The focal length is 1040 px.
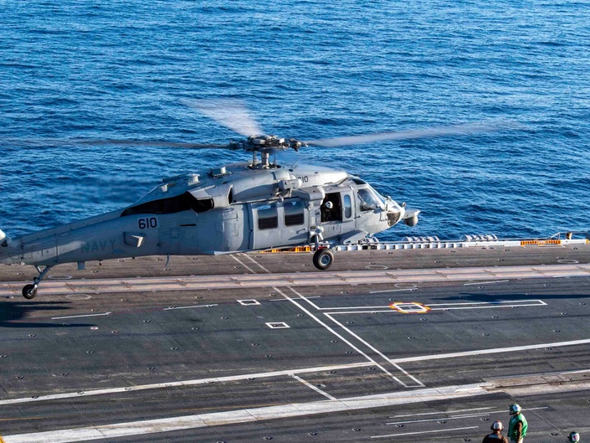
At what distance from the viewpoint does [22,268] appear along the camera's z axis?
43736 mm

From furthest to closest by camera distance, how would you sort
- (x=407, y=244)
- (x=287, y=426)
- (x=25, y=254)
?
1. (x=407, y=244)
2. (x=25, y=254)
3. (x=287, y=426)

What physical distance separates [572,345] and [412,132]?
9.76 meters

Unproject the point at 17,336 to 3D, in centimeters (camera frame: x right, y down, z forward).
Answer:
(-958, 397, 3576)

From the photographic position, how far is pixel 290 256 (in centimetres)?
4745

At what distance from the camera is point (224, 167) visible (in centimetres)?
3826

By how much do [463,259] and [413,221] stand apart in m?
8.87

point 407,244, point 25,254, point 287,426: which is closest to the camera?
point 287,426

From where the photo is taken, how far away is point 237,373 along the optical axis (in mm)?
33654

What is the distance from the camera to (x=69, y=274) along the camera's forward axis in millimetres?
42860

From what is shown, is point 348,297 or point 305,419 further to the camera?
point 348,297

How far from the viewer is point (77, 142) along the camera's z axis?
112 feet

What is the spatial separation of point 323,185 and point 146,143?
8.10 m

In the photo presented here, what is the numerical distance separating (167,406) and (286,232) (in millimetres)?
9992

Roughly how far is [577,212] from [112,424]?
54.6m

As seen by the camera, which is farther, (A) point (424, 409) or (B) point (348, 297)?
(B) point (348, 297)

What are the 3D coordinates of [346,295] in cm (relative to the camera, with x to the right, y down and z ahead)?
(213, 302, 4242)

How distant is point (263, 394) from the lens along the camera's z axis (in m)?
32.1

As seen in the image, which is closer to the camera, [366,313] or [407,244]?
[366,313]

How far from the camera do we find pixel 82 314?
3827 centimetres

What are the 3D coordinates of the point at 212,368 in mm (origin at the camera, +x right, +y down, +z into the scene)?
(-2719, 4833, 33906)

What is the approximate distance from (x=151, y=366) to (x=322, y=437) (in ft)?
23.8

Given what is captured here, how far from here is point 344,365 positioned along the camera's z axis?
34880mm
